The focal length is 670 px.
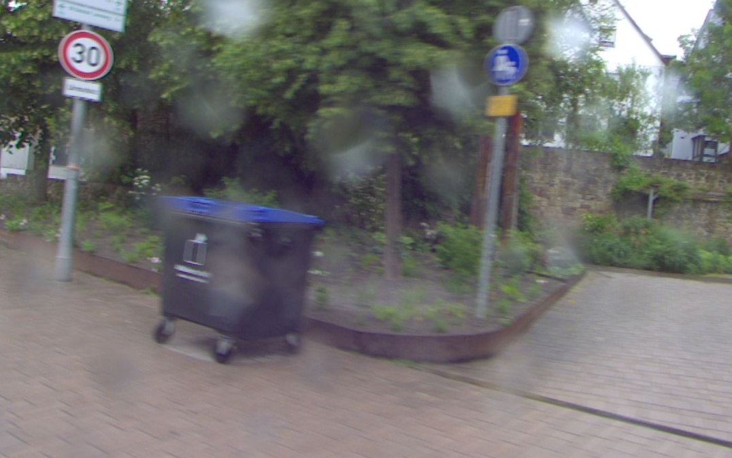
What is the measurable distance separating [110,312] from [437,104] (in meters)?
4.19

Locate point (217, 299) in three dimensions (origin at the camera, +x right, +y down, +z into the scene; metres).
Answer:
(-1.24, 0.57, 5.72)

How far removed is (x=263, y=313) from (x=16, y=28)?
9158mm

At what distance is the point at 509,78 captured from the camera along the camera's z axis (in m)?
6.85

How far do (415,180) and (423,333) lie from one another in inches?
597

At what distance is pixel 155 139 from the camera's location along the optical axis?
18.8 metres

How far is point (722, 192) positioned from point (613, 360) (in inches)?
768

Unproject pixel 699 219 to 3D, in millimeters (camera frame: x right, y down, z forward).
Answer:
(14169, -378, 27797)

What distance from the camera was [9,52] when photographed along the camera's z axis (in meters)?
13.3

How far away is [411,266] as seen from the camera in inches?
410

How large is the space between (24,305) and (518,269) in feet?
23.8

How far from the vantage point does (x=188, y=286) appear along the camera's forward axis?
5907 mm

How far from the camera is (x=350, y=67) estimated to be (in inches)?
300

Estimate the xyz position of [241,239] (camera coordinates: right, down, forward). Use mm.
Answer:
(-1009, 80, 5538)

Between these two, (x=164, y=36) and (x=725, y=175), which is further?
(x=725, y=175)

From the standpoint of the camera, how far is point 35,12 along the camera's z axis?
480 inches

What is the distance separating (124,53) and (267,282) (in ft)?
30.9

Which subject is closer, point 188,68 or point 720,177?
point 188,68

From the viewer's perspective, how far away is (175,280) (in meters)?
6.04

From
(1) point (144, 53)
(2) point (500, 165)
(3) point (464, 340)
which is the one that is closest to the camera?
(3) point (464, 340)

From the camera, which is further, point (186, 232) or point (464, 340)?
point (464, 340)

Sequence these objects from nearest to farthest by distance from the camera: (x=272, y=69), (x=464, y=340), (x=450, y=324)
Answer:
(x=464, y=340) < (x=450, y=324) < (x=272, y=69)

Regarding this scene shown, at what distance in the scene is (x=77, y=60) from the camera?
8.67m
